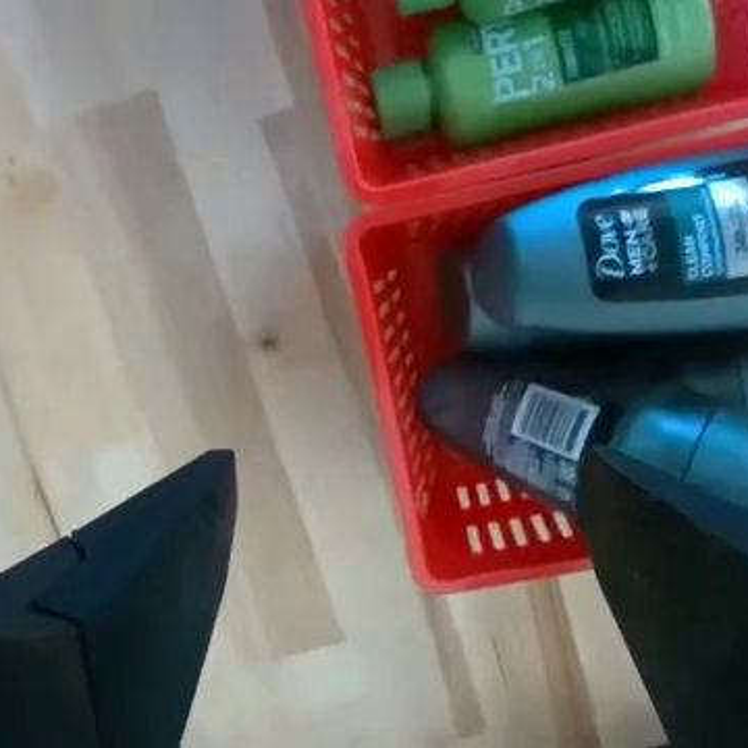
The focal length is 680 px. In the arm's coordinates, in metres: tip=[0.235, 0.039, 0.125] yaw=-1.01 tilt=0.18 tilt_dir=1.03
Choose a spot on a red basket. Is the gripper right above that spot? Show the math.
Red basket: at (412, 468)
Where the gripper would land: (419, 354)
Error right in the picture ≈ -0.001 m
Error up in the picture ≈ -0.029 m
Picture right, in the arm's axes = (cos(yaw), sin(yaw)) = (cos(-1.01), sin(-1.01)) = (0.532, -0.847)
Picture up, in the arm's axes = (-sin(yaw), cos(yaw)) = (0.847, 0.532)
Move = error right · picture right + error up · picture up = -0.001 · (0.532, -0.847) + (-0.029) · (0.847, 0.532) = (-0.025, -0.015) m
Goal = tip + move = (0.235, 0.039) + (-0.025, -0.015) = (0.210, 0.024) m
Distance to move = √((-0.025)² + (-0.015)²) = 0.029 m
Lined up (within 0.02 m)? 0.029 ≥ 0.02, so no
